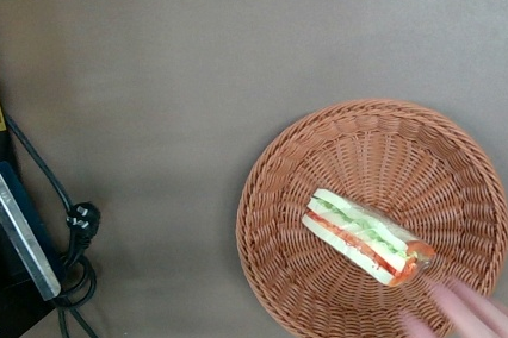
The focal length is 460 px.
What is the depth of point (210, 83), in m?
0.521
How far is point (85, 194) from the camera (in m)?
0.560
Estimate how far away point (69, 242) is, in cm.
55.9
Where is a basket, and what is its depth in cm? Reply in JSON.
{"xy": [291, 265], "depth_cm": 55.7}
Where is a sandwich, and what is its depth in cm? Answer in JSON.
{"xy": [364, 237], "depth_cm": 45.5}
